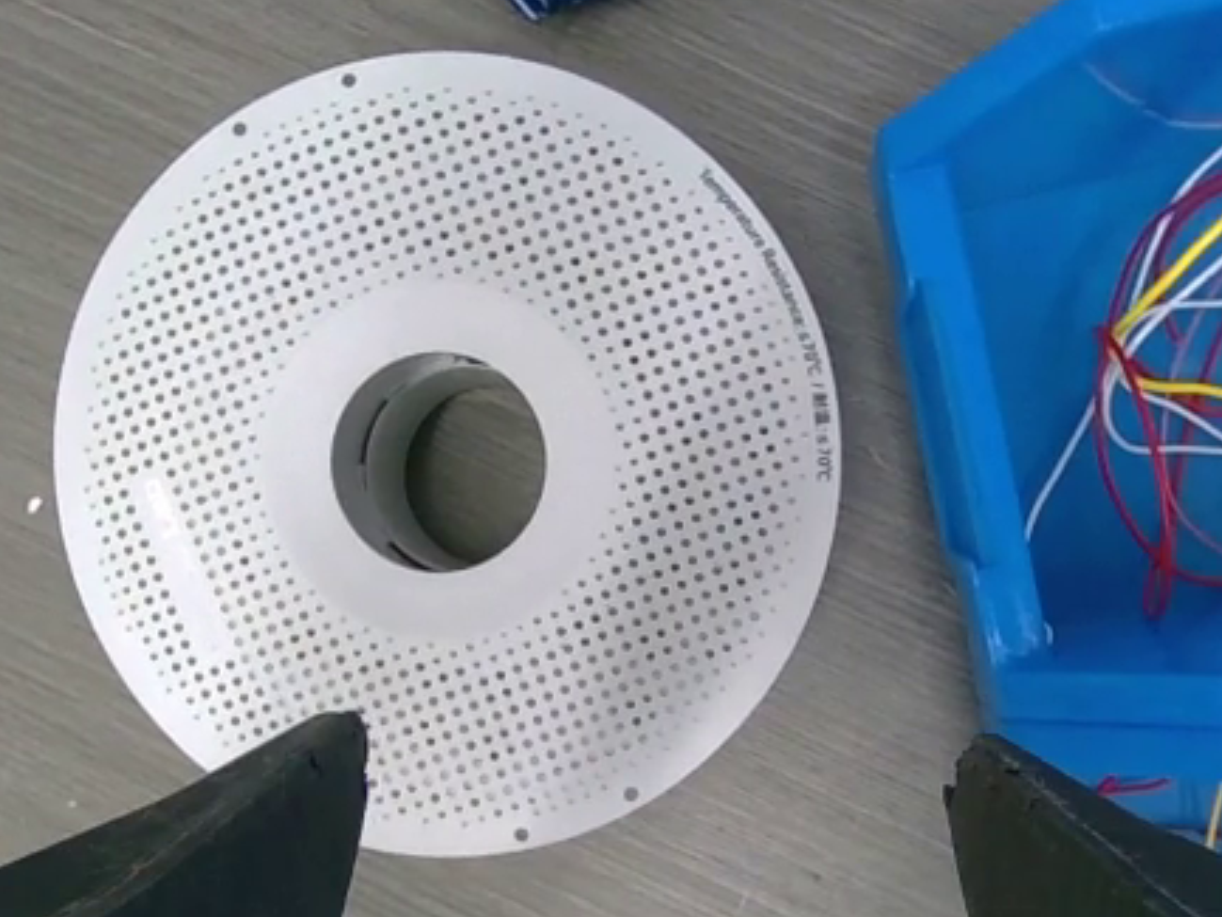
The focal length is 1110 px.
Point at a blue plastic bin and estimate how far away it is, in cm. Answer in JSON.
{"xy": [1023, 179], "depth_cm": 30.4}
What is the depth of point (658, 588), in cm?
27.2
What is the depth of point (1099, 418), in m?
0.325
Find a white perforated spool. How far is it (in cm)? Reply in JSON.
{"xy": [484, 207], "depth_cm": 26.9}
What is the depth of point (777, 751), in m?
0.342
